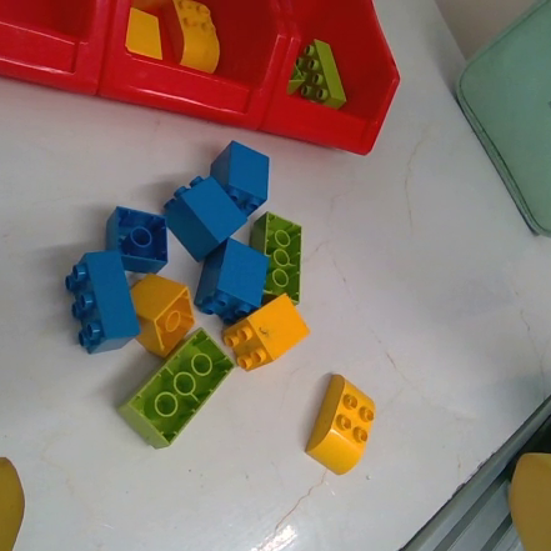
Prompt: Someone facing the camera is told to glance toward the blue brick at 96,281. With 12 o'clock straight ahead, should they glance nearer 3 o'clock or 9 o'clock?
Response: 3 o'clock

Prompt: Sweeping the lime green plastic brick at 179,387 farther from the blue brick at 96,281: fingers go on which side of the lime green plastic brick at 179,387, right or left, in the camera view?
Response: left

Prompt: Moving sideways at a steady speed, the lime green plastic brick at 179,387 would exit the picture quickest by heading which way, left or right?
Response: left

